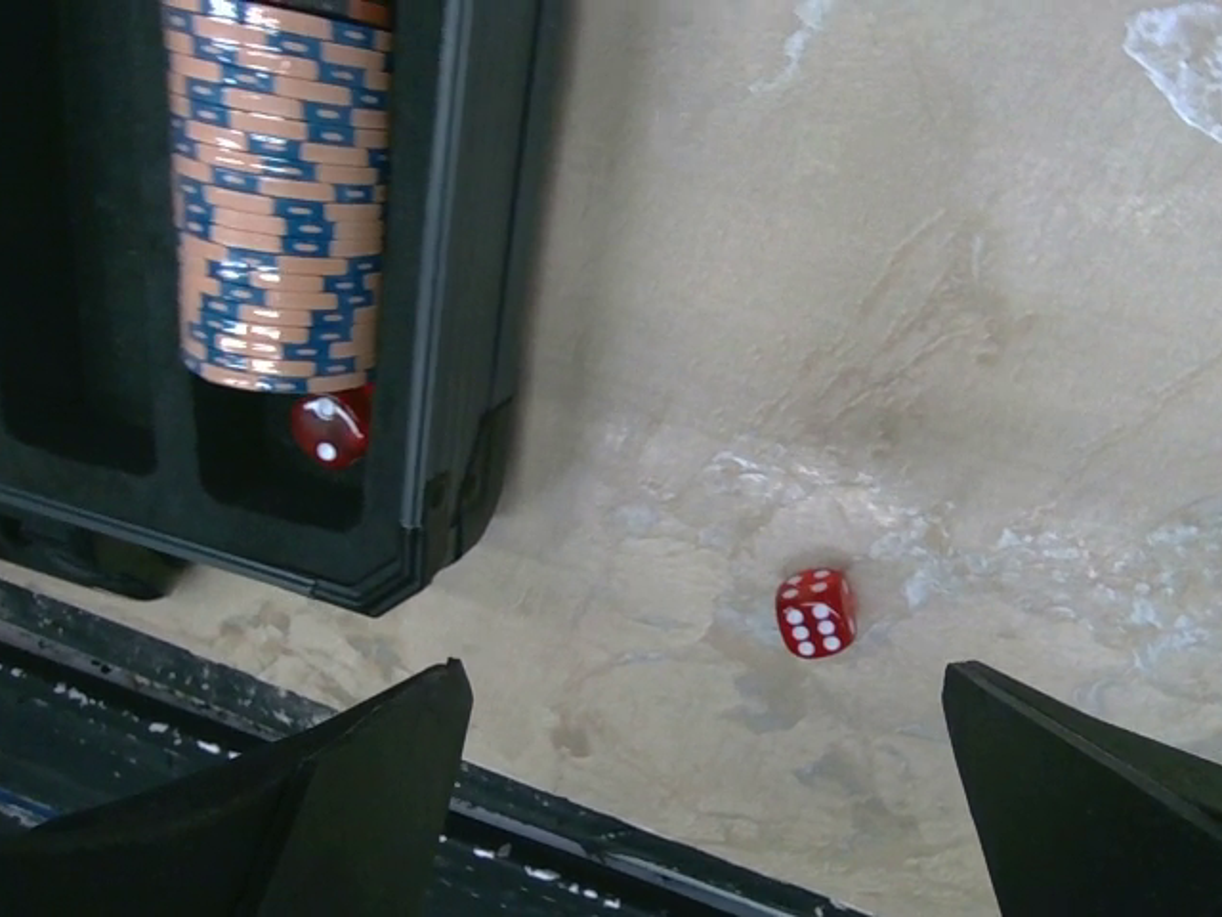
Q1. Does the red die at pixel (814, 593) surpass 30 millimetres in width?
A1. No.

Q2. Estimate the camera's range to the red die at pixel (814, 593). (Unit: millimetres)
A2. Estimated at 211 millimetres.

